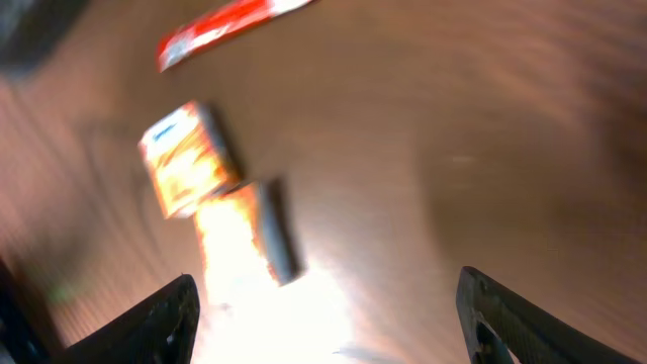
Ignoring sideways offset, the small orange box at 185,156 is ahead of the fingertips along the approach axis by 16.3 centimeters.
To line up with the small orange box at 185,156, the gripper must shift left.
